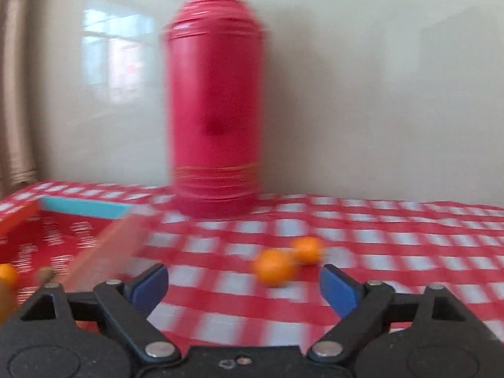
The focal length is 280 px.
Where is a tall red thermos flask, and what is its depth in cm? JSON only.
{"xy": [214, 36], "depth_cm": 31.1}
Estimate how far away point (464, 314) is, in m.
0.064
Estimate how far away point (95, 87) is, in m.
0.526
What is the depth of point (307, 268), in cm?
30.2
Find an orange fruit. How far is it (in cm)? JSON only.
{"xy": [274, 268], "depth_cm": 26.2}
